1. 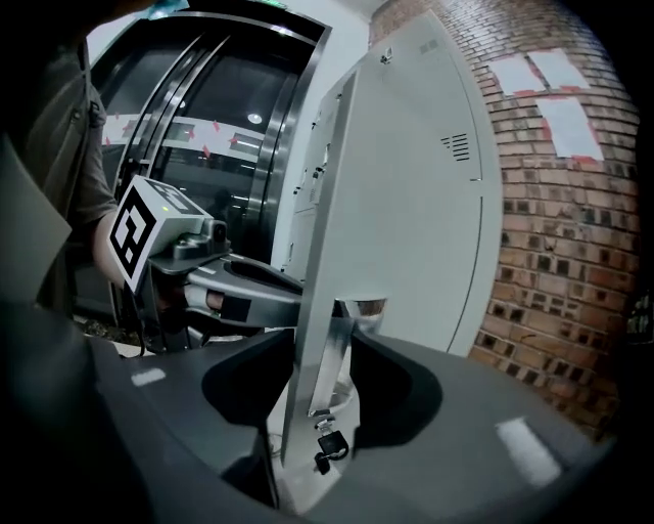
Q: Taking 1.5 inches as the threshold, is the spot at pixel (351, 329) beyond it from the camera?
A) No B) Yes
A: B
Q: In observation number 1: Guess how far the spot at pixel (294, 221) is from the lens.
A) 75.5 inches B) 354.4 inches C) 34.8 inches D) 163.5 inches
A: C
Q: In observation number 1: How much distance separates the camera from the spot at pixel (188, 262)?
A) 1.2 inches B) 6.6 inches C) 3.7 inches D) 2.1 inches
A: C
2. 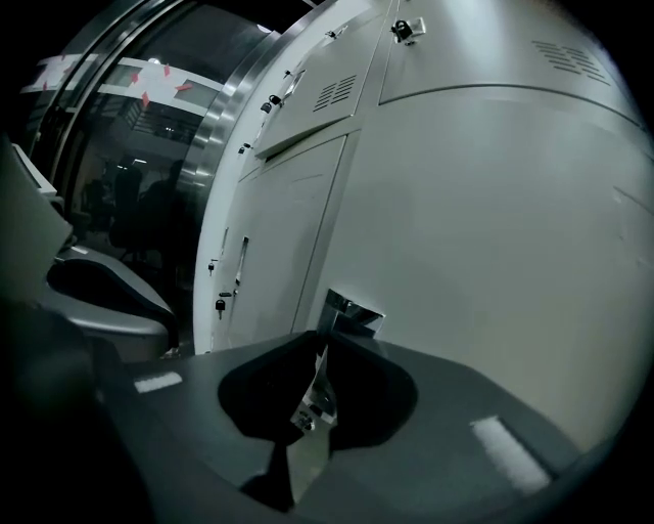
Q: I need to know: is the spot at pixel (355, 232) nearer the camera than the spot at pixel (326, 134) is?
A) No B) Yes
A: B
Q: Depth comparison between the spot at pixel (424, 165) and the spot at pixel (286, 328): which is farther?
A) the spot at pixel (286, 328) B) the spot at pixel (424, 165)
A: A
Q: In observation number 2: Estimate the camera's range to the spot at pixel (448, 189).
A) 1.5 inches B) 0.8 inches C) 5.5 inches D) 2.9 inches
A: D
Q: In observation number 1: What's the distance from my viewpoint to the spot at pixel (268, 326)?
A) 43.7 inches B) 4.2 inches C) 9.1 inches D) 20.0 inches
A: B
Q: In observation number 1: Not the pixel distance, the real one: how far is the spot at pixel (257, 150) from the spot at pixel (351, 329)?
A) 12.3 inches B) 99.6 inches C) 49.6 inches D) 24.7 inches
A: C
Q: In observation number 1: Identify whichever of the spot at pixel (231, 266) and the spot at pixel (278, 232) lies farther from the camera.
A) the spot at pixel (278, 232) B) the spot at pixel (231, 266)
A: A
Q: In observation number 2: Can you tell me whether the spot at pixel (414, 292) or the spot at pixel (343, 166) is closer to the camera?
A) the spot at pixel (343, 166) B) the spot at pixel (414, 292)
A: B
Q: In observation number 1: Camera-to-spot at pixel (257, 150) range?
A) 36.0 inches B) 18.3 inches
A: A
